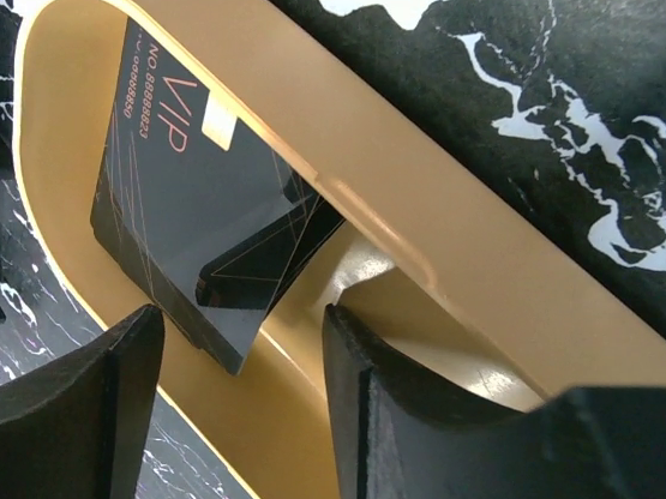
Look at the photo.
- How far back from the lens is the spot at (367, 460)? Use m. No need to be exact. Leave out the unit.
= 0.08
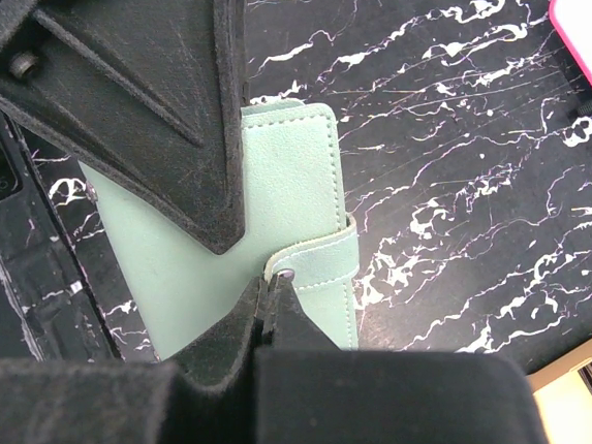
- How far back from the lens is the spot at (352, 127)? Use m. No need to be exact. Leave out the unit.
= 0.47
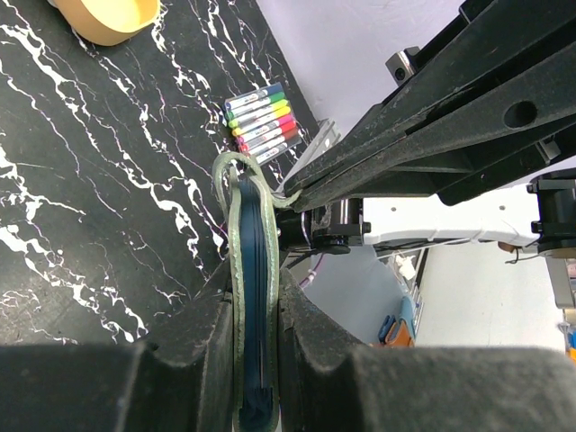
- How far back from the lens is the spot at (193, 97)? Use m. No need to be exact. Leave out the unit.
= 0.50
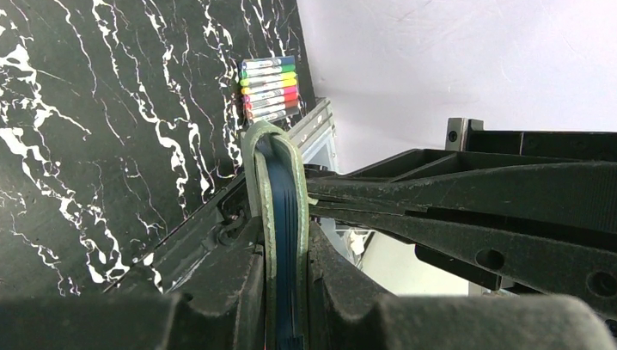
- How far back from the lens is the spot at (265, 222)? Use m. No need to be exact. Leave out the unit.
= 0.11
